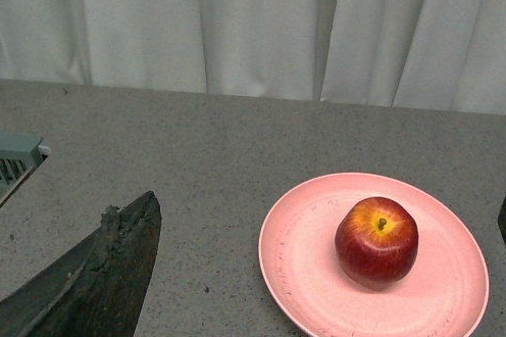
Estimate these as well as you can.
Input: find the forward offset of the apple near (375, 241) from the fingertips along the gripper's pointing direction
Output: 18.9cm
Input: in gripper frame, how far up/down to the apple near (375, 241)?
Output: down 20.3cm
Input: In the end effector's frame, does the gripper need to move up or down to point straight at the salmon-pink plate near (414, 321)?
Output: down
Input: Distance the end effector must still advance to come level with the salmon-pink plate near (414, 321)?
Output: 15.6cm
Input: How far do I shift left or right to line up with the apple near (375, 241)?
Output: right 7.0cm
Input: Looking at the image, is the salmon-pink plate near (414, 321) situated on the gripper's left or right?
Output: right
